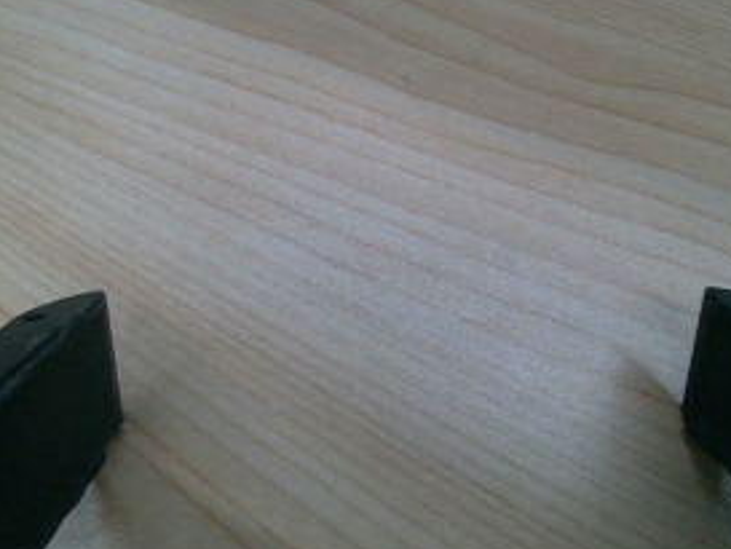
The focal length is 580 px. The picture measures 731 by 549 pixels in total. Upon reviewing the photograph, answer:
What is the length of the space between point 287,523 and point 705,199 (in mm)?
100

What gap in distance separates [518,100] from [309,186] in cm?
5.0

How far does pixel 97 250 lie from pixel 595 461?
0.313ft

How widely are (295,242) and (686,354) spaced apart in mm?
73

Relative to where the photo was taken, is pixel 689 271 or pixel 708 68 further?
pixel 708 68

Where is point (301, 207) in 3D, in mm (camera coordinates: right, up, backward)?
(-13, 13, -114)

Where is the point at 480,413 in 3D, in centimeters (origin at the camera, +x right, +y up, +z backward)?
(1.9, -2.3, -9.8)

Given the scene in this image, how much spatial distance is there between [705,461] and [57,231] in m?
0.121

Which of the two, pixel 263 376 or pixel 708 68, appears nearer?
pixel 263 376

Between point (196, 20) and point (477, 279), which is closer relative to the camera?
point (477, 279)

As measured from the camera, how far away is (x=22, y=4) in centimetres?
13.7

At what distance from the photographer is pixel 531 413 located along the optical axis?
9.8 cm

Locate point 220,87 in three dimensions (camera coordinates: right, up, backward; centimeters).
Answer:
(-3.2, 4.2, -12.7)

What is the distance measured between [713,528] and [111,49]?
15.0 centimetres

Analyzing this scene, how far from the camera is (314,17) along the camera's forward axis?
5.42 inches

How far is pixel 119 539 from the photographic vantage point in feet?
0.286

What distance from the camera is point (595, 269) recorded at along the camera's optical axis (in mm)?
110

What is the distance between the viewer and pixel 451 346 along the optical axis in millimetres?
102

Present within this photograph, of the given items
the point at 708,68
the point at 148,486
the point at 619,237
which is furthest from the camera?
the point at 708,68

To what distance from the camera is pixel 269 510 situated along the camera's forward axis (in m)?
0.090

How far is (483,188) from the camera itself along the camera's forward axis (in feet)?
0.385

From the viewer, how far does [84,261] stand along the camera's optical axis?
10.8cm

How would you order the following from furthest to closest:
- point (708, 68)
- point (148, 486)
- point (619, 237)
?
point (708, 68), point (619, 237), point (148, 486)
